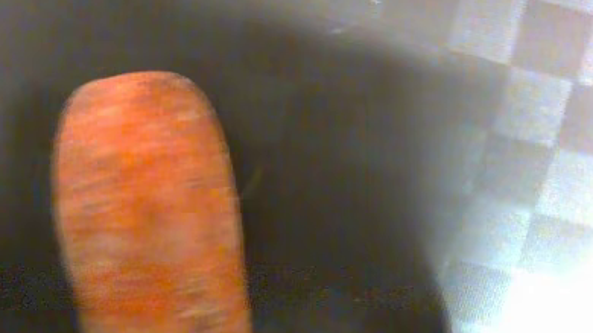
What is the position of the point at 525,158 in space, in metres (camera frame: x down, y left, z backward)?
(-0.001, -0.044, -0.097)

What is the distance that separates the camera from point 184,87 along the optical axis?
0.079 m

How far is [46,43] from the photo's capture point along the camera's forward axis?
0.316 ft

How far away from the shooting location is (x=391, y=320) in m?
0.099

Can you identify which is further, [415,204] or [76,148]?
[415,204]

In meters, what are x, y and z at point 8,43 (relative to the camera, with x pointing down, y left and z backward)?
(-0.025, 0.057, -0.096)

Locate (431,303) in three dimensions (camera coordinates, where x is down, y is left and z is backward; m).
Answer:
(0.027, -0.027, -0.099)

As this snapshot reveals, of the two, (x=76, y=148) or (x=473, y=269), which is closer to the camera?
(x=76, y=148)

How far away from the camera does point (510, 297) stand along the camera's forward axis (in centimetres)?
9.9

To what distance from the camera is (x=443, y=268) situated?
98 mm

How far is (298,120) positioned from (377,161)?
0.017 meters

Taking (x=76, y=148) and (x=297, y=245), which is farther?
(x=297, y=245)

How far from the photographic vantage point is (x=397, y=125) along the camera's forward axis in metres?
0.097

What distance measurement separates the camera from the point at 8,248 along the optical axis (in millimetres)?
99

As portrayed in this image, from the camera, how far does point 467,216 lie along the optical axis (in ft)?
0.321

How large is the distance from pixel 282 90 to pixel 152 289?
4.5cm

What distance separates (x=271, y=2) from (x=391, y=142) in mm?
35

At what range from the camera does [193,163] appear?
0.074 meters

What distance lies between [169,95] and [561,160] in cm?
7.4

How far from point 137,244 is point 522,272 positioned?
74 millimetres
